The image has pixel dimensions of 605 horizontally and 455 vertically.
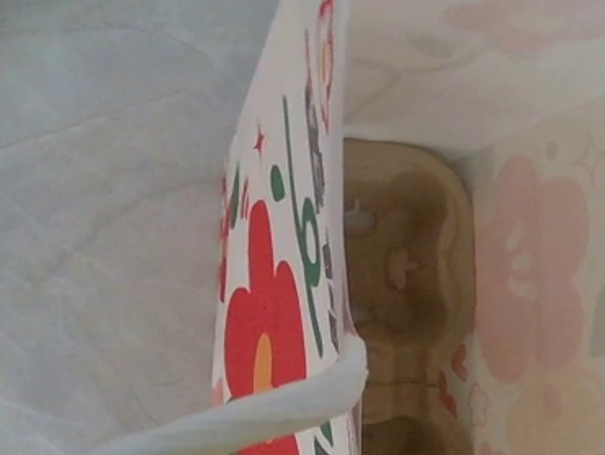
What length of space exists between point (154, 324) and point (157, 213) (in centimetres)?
5.4

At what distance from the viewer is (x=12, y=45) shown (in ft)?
1.041

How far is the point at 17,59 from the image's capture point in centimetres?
31.7

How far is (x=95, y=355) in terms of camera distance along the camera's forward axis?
0.309 meters

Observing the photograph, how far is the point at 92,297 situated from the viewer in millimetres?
312

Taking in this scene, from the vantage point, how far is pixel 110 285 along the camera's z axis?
314 mm

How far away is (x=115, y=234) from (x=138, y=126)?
0.054 meters

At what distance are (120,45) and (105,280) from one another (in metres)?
0.116

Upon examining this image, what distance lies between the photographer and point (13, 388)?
30.1cm

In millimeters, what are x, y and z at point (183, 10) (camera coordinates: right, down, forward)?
(-59, -109, 335)

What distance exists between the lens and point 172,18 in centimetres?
33.3

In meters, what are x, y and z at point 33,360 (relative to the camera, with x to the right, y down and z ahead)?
(-0.124, 0.062, 0.304)

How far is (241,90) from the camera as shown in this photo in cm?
33.6

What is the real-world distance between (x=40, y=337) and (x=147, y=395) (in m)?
0.056

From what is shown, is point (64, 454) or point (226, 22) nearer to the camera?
point (64, 454)
